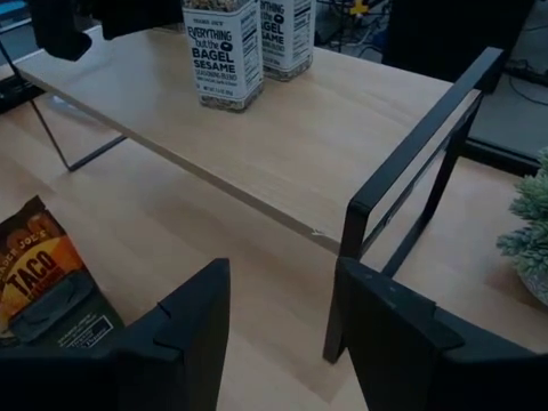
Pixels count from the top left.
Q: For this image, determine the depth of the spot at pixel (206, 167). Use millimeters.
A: about 248 millimetres
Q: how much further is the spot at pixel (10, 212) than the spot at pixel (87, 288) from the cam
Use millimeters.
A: about 163 millimetres
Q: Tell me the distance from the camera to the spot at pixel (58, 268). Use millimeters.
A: about 290 millimetres
